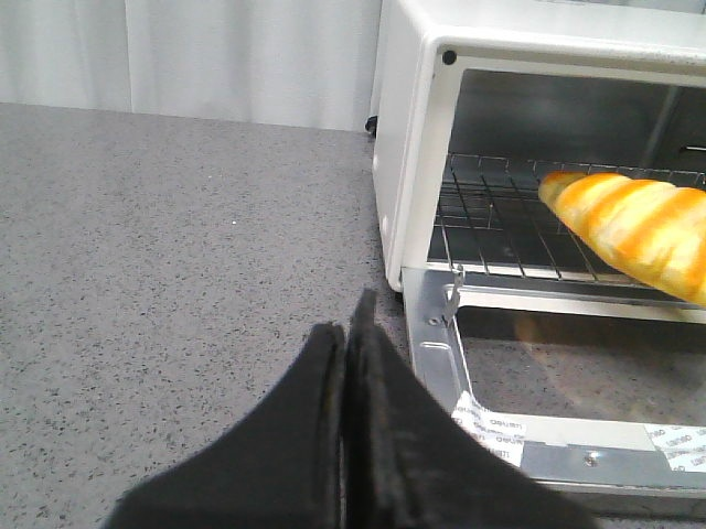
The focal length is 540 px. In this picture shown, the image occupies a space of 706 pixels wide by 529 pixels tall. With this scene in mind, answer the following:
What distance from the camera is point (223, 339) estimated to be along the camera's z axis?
369 mm

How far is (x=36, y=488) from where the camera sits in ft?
0.880

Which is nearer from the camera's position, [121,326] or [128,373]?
[128,373]

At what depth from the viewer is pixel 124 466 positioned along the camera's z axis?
28.2 cm

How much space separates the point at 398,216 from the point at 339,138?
0.363 metres

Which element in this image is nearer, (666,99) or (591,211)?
(591,211)

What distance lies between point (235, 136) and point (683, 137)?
1.644 ft

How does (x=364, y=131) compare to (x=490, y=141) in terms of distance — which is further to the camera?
(x=364, y=131)

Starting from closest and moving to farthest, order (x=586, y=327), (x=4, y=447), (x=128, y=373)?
(x=4, y=447) → (x=128, y=373) → (x=586, y=327)

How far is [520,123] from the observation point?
55.1 cm

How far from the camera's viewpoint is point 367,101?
0.727 metres

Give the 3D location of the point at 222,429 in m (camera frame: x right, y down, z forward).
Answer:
(-0.074, 0.107, 0.307)

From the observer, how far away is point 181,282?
1.378 feet

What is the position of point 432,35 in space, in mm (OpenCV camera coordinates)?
(44, -113, 301)

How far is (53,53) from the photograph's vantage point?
2.235 feet

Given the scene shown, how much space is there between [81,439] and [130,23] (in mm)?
540

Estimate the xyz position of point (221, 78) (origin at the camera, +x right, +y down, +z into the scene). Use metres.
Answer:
(-0.172, -0.209, 0.705)

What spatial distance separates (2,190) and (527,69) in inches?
18.99

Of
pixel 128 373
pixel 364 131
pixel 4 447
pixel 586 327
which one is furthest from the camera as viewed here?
pixel 364 131

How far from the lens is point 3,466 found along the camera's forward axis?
27.6 centimetres

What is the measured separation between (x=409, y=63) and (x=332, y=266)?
182 mm

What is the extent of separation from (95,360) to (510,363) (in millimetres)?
271

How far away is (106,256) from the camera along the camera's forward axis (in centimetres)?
44.1
